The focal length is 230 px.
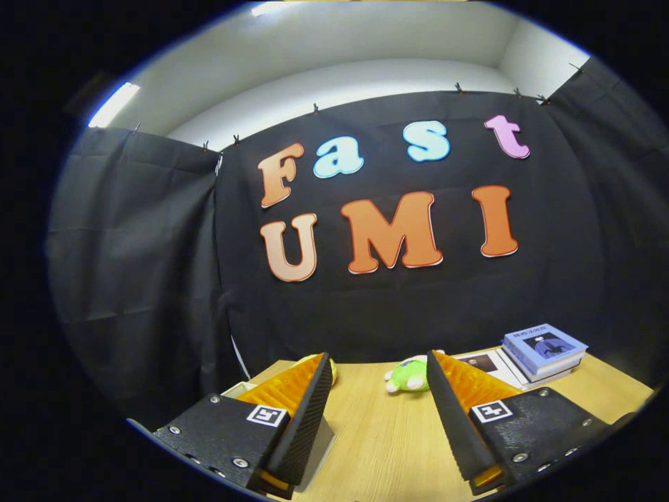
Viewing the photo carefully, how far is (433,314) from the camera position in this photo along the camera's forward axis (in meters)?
0.76

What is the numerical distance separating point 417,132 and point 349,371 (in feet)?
3.75

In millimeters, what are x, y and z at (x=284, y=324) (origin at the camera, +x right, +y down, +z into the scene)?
(-245, 386, 1005)

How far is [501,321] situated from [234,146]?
5.996 feet

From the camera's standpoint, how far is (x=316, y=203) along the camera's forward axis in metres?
0.98

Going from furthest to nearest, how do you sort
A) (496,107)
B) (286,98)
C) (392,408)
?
(286,98), (496,107), (392,408)

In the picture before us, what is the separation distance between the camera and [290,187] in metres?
1.05

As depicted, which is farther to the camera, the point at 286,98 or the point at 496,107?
the point at 286,98

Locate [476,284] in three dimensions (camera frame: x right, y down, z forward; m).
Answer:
(0.510, 0.140, 0.707)

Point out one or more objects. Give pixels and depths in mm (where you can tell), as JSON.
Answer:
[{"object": "wooden table", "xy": [385, 445]}, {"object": "small soft green plush", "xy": [407, 375], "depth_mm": 460}, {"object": "bright strip light", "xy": [113, 104]}]

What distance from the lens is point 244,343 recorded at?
42.08 inches

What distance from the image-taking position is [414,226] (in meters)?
0.81

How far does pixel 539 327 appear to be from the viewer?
0.43 m

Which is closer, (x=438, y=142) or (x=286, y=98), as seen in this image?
(x=438, y=142)

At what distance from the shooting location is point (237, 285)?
1126 millimetres

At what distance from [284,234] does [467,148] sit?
911mm

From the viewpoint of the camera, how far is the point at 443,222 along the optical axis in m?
0.77

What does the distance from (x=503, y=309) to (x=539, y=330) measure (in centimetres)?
24.0
